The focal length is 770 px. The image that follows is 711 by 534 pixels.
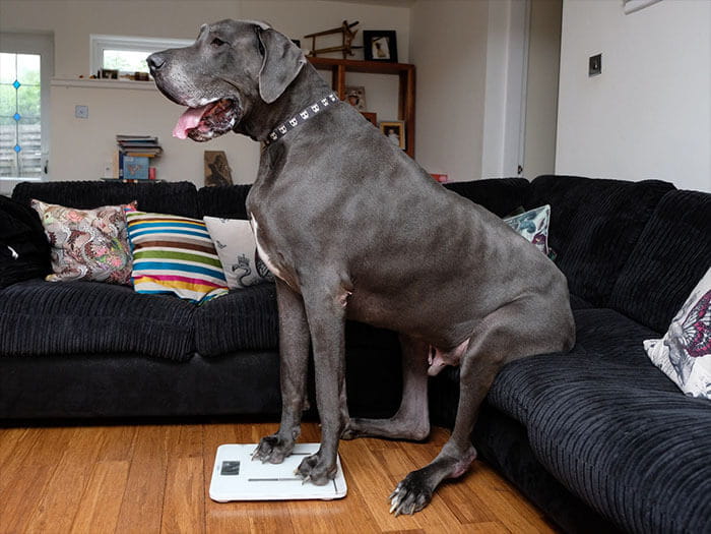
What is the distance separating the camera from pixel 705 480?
1277 mm

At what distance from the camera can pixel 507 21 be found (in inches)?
201

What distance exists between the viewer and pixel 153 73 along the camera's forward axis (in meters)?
1.85

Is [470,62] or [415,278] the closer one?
[415,278]

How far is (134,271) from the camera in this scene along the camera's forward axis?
9.11ft

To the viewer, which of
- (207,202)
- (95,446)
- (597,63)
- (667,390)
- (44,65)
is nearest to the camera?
(667,390)

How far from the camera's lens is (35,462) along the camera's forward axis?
2230 millimetres

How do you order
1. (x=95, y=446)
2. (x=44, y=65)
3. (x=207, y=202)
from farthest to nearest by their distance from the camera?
1. (x=44, y=65)
2. (x=207, y=202)
3. (x=95, y=446)

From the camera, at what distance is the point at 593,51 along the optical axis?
149 inches

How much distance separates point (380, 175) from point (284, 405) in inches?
28.0

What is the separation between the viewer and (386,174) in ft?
6.44

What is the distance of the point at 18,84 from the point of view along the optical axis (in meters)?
6.78

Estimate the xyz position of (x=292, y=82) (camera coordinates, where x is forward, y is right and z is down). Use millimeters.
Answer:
(1929, -158, -458)

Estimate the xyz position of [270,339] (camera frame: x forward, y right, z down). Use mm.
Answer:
(2500, -274, 233)

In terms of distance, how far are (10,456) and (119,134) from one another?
459 centimetres

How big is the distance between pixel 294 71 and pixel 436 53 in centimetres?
485

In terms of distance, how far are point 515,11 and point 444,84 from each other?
1.25m

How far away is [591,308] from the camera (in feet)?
8.71

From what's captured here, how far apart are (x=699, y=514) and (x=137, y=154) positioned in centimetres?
566

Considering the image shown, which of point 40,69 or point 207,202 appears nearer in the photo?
point 207,202

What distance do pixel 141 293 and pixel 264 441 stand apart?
2.56 feet

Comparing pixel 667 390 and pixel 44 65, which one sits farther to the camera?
pixel 44 65

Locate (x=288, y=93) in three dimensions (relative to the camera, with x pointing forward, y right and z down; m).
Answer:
(1.94, -0.17, -0.44)
